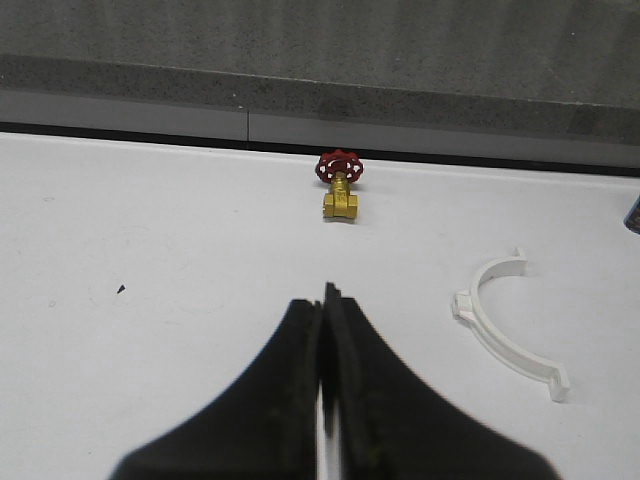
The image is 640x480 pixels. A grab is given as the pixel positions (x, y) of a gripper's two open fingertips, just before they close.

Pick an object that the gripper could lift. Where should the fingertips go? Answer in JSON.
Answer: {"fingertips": [[315, 185], [365, 192]]}

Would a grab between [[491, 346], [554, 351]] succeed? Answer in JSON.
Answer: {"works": false, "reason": "finger_hits_object"}

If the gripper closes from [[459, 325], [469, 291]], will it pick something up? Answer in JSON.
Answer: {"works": false, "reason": "finger_hits_object"}

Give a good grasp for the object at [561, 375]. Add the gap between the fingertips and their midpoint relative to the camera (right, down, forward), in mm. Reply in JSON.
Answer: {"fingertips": [[440, 304], [489, 310]], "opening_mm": 41, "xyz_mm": [123, 77, 421]}

